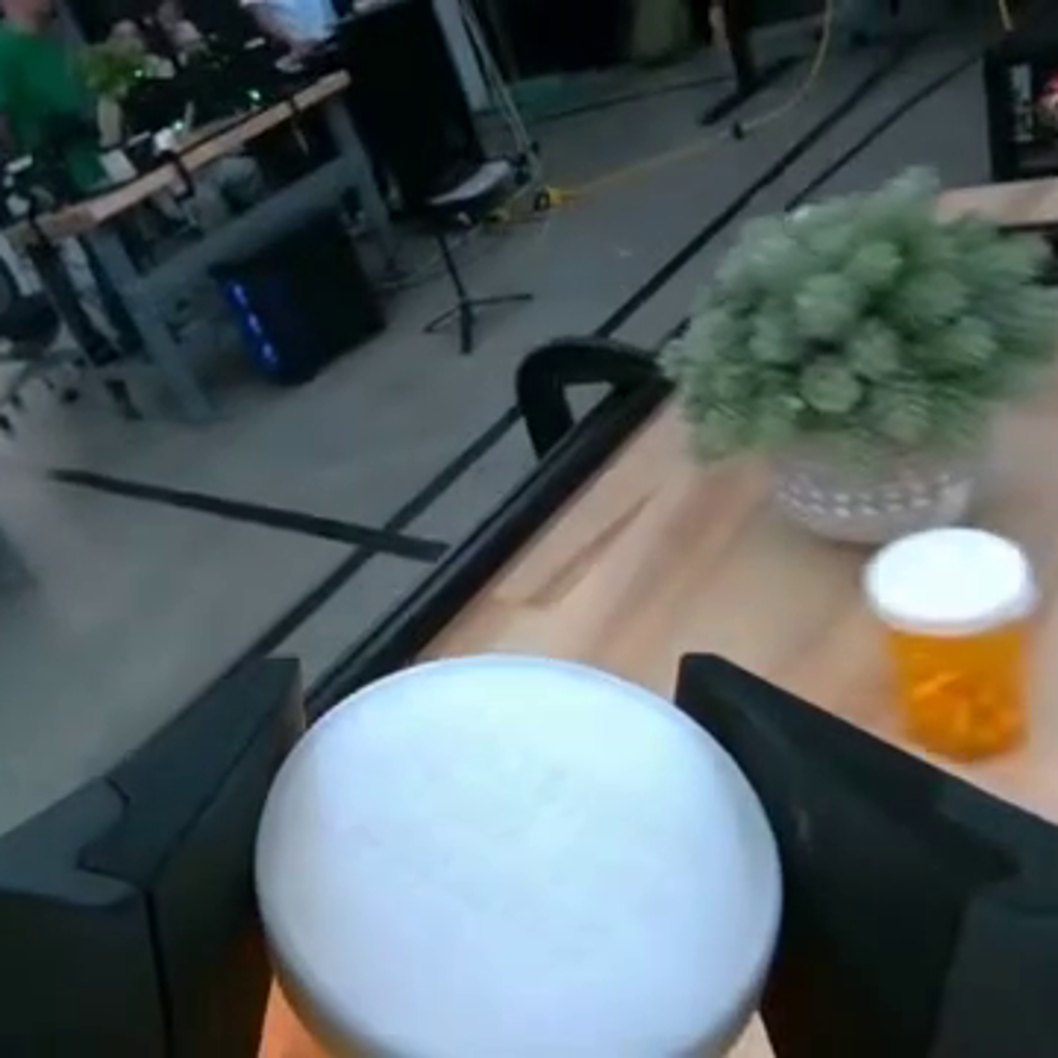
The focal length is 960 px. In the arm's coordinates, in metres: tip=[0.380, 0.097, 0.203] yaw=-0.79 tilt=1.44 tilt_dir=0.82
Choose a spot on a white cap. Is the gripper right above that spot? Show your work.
White cap: at (515, 853)
Going straight down, the gripper lands: below the image
Gap right in the image ≈ 0.001 m
Gap up in the image ≈ -0.029 m (measured in the arm's xy plane; from this camera angle, the point appears above the landing spot)
Image right, in the arm's axes = (cos(yaw), sin(yaw)) = (cos(-0.79), sin(-0.79)) = (0.704, -0.710)
Image up, in the arm's axes = (-sin(yaw), cos(yaw)) = (0.710, 0.704)
Move = gap right × image right + gap up × image up = 0.001 × (0.704, -0.710) + (-0.029) × (0.710, 0.704) = (-0.020, -0.021) m
New position = tip + move = (0.380, 0.097) + (-0.020, -0.021) = (0.360, 0.076) m
Distance to move = √((-0.020)² + (-0.021)²) = 0.029 m
Lined up (within 0.02 m)? 0.029 ≥ 0.02, so no
